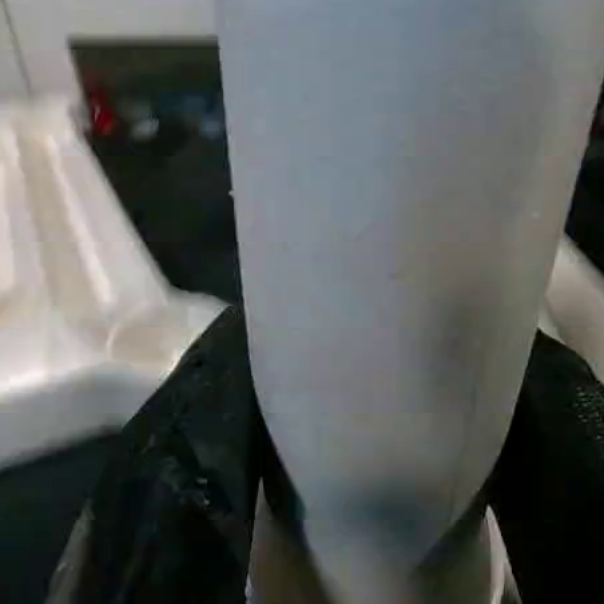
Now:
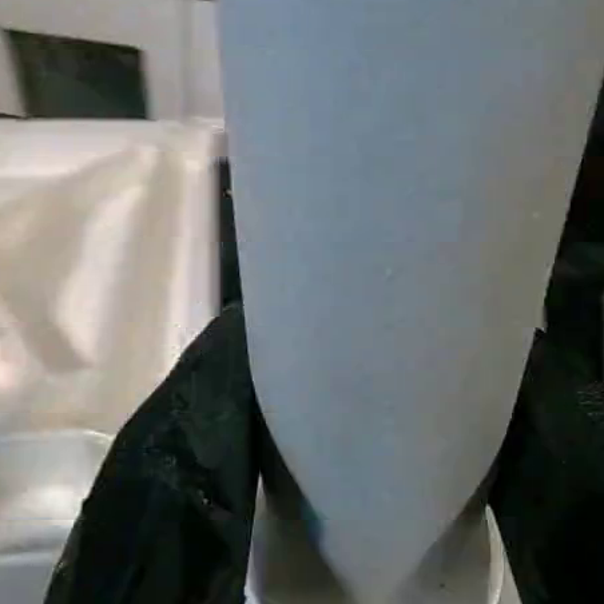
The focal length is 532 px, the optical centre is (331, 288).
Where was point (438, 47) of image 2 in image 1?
out of view
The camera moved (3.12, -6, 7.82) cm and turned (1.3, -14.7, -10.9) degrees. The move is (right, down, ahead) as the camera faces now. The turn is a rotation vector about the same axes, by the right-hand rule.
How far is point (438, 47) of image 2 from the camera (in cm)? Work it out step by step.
Same point in image 1: out of view, so can't triangulate
Estimated depth ≈ 4.2 cm
